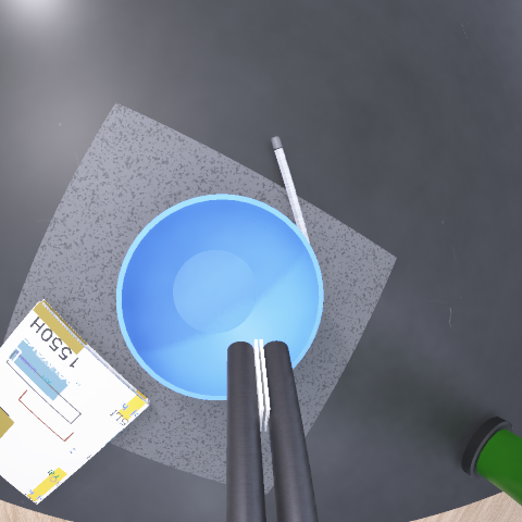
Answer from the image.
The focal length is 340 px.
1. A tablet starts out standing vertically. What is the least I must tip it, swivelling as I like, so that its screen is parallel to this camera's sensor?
76 degrees
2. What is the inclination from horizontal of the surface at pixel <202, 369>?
52 degrees
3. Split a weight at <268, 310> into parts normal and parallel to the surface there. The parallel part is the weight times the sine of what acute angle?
38 degrees
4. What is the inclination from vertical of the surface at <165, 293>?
55 degrees
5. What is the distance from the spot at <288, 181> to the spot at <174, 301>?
12.9 cm
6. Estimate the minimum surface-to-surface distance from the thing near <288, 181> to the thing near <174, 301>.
2.8 cm
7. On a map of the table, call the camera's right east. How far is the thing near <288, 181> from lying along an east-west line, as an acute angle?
74 degrees
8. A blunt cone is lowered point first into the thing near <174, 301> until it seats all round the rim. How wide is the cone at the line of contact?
12.9 cm
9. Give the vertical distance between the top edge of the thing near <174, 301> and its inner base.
4.6 cm
